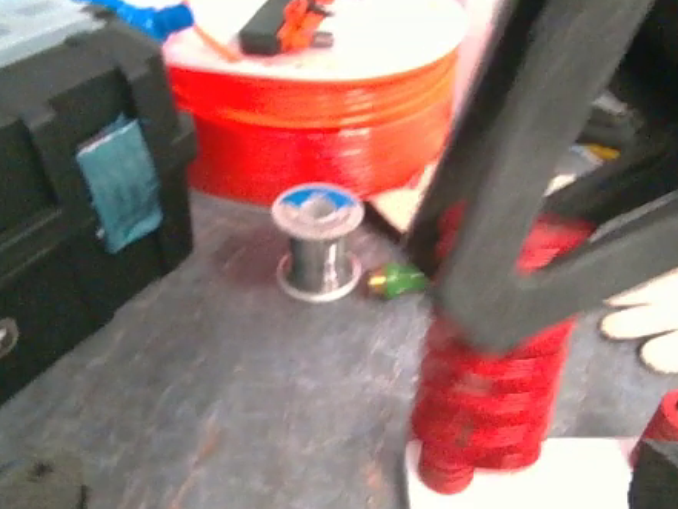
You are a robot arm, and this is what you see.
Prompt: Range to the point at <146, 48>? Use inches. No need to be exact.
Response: 15 inches

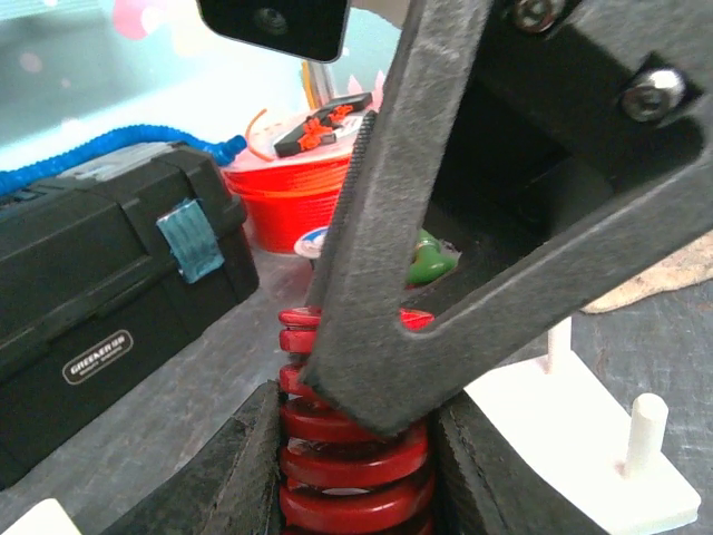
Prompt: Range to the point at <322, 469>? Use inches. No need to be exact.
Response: 3 inches

